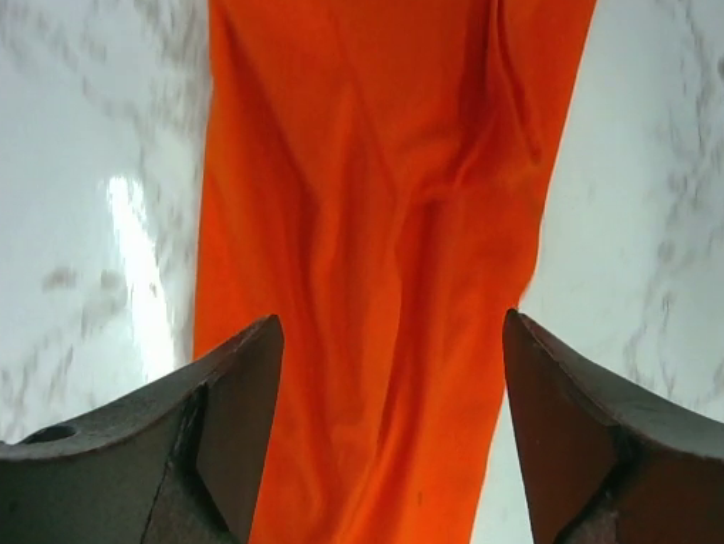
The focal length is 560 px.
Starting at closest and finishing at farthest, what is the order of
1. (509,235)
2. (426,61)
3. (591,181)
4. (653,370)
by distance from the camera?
1. (426,61)
2. (509,235)
3. (591,181)
4. (653,370)

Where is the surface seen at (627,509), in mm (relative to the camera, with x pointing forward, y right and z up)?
(69, 34, -30)

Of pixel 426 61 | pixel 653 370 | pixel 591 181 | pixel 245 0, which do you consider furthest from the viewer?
pixel 653 370

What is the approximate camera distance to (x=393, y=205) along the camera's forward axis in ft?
0.843

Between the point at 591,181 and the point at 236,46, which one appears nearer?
the point at 236,46

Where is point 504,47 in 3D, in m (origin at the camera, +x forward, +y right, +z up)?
(0.249, 0.065, 0.103)

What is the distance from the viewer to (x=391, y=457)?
1.007 feet

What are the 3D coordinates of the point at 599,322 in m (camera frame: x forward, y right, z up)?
(0.320, 0.140, -0.030)

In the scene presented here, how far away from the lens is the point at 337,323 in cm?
26.0

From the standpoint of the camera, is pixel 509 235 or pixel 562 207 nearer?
pixel 509 235

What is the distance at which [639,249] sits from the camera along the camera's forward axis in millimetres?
314

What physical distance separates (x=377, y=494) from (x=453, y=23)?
24.6 cm

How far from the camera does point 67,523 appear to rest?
5.7 cm

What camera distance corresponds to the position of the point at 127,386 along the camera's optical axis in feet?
0.899

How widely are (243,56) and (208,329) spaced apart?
4.89 inches

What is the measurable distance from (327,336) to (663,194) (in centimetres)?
20.8

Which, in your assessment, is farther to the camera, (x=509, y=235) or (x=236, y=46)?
(x=509, y=235)

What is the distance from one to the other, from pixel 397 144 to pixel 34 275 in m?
0.171

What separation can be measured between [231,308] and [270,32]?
12.3 cm

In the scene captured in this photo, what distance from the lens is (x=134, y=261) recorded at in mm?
260

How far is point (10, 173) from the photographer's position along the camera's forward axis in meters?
0.241

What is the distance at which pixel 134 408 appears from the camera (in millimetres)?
89

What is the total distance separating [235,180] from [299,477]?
0.149 m
